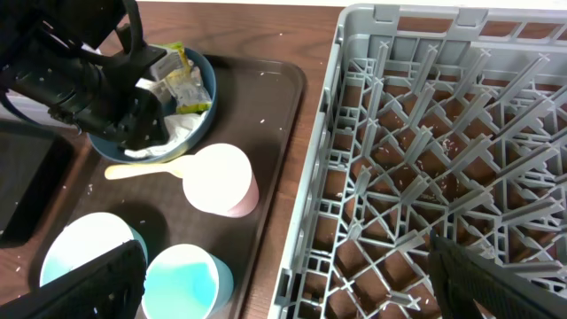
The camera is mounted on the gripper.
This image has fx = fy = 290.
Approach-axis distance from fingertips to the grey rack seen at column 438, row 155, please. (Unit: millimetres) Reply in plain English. In the pointing direction, the distance still to close between the jaws and the grey rack seen at column 438, row 155 is 253 mm.
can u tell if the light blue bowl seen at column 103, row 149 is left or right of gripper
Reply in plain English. To grasp the light blue bowl seen at column 103, row 149, the jaws have to slide left.
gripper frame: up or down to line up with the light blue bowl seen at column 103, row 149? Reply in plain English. In the gripper's own frame, the vertical direction toward the light blue bowl seen at column 103, row 149 is down.
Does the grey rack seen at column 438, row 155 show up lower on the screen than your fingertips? No.
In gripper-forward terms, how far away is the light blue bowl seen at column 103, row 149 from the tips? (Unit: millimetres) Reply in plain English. The forward offset of the light blue bowl seen at column 103, row 149 from the gripper's fingertips along the tool axis is 278 mm.
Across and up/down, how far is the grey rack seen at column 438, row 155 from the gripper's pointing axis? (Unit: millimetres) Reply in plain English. In the gripper frame, pointing the fingers straight at the grey rack seen at column 438, row 155 calls for a shift of 193 mm right and 73 mm down.
